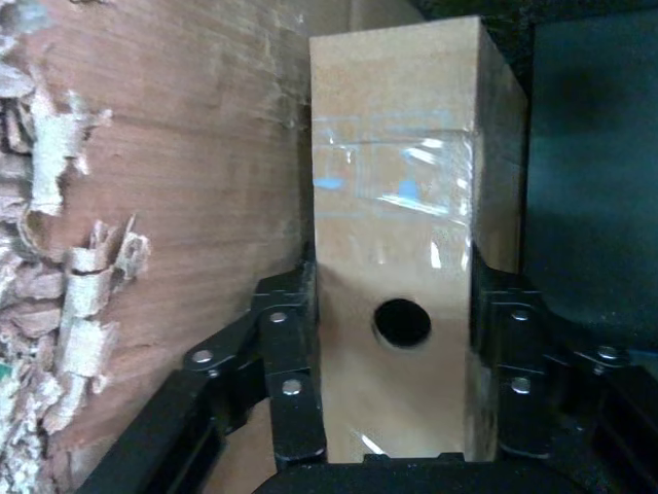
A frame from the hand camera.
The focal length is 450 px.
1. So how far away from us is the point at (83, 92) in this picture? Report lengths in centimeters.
10.1 cm
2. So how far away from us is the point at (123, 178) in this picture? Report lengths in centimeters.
11.2 cm
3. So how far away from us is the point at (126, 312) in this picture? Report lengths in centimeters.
11.5 cm
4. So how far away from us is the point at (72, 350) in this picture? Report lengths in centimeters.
10.4 cm
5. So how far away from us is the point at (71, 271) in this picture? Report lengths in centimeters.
10.2 cm
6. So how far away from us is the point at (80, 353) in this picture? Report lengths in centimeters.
10.4 cm
